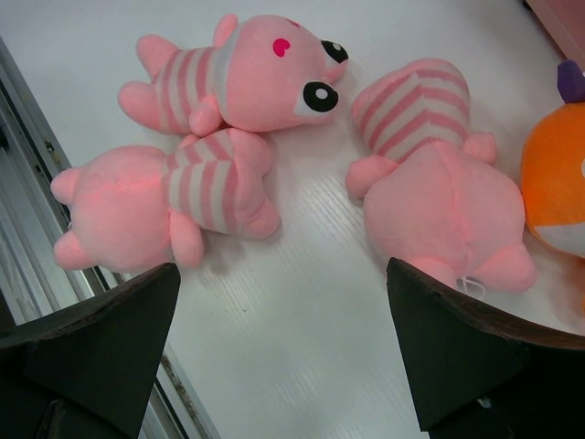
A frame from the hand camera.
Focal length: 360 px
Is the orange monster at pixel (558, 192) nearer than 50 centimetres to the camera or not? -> yes
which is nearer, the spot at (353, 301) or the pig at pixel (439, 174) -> the pig at pixel (439, 174)
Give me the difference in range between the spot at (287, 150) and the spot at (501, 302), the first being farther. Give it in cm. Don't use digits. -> six centimetres
